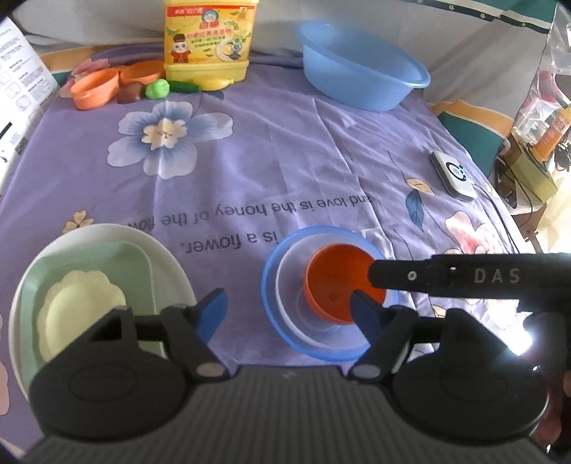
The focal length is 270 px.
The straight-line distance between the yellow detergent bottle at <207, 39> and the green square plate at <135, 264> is 35.7 cm.
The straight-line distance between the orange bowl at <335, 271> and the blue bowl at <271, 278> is 5.1 cm.
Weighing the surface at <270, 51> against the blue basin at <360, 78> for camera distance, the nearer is the blue basin at <360, 78>.
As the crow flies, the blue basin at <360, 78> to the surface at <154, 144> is 31.6 cm.
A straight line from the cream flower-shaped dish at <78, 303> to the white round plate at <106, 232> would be 6.8 cm long.
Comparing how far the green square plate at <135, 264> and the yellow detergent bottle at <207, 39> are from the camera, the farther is the yellow detergent bottle.
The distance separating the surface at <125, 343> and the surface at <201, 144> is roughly 28.0 cm.
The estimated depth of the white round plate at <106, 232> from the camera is 19.3 cm.
